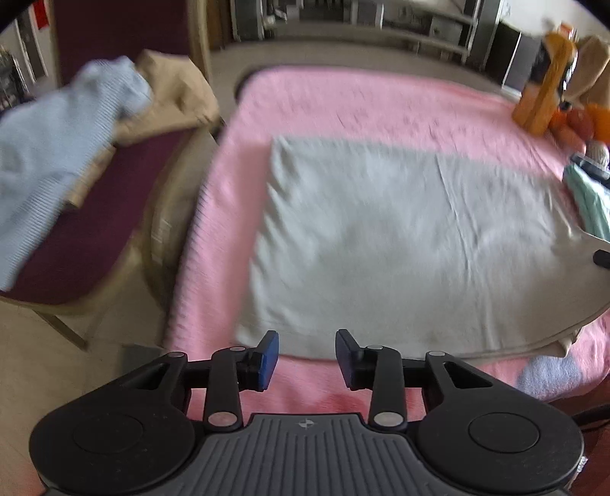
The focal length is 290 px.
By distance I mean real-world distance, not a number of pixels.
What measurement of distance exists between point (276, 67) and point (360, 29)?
180.3 cm

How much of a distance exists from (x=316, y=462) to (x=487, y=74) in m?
2.77

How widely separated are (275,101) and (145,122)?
205 mm

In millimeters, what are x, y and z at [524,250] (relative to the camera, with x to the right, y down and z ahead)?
(231, -21, 236)

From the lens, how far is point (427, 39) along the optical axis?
4.812 feet

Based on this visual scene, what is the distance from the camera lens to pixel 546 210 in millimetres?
270

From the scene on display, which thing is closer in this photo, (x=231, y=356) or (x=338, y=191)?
(x=231, y=356)

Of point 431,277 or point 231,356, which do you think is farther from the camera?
point 431,277

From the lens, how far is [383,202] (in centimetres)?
25.9

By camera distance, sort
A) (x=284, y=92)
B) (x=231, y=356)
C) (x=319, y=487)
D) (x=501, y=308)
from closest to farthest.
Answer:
(x=319, y=487), (x=231, y=356), (x=501, y=308), (x=284, y=92)

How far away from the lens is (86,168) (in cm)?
20.0

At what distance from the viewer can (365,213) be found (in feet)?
0.82

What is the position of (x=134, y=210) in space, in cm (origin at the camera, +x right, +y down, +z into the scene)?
(-15.7, -5.4, 22.1)

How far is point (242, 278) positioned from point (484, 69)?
2.69m

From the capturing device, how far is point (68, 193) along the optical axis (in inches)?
7.23

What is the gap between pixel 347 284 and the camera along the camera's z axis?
214mm

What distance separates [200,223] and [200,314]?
0.09 meters

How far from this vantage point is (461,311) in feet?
0.66

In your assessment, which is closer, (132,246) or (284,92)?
(132,246)

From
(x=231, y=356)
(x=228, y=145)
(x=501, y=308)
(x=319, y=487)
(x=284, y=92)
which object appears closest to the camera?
(x=319, y=487)

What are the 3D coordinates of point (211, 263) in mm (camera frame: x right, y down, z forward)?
(-80, -6, 230)

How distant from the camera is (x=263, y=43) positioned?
5.418 feet

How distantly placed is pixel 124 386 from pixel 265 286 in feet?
0.49
